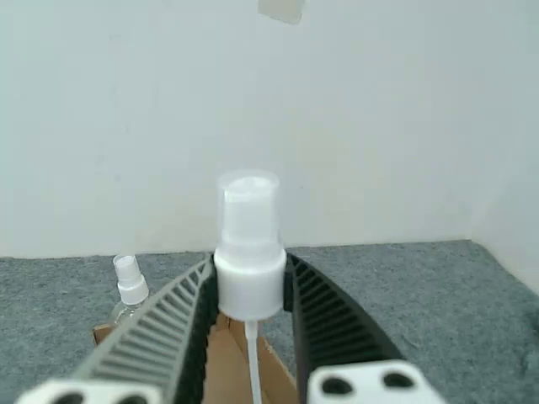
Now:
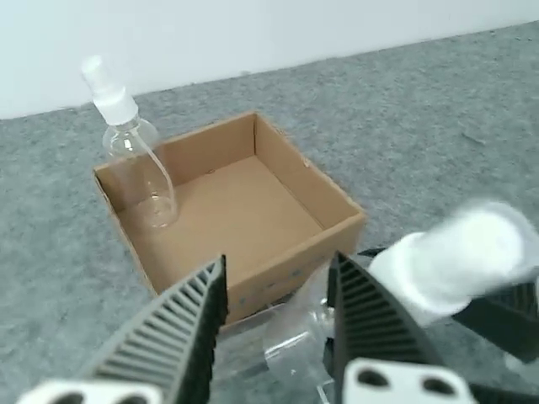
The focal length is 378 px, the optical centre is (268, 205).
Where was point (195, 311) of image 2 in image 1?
on the gripper
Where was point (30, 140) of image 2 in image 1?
[37, 282]
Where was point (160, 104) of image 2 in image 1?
[156, 267]
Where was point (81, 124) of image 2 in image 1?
[85, 275]
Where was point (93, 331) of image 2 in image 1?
out of view
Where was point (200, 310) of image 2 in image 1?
on the gripper
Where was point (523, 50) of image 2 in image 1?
[456, 265]
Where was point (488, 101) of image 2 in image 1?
[424, 307]
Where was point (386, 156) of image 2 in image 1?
hidden
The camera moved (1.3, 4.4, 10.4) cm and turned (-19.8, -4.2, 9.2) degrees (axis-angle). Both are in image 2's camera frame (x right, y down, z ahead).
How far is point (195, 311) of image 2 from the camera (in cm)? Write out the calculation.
Match in image 1: it moves with the camera, so can't triangulate
Estimated depth ≈ 9.9 cm
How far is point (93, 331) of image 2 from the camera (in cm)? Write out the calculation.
Match in image 1: out of view, so can't triangulate
Estimated depth ≈ 32.4 cm
